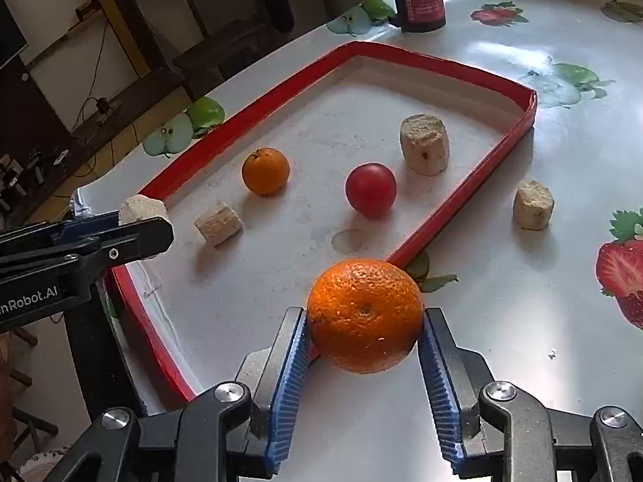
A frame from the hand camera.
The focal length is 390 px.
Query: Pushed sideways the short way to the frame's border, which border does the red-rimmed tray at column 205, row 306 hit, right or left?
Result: left
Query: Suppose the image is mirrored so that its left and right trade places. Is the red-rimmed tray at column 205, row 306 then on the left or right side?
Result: right
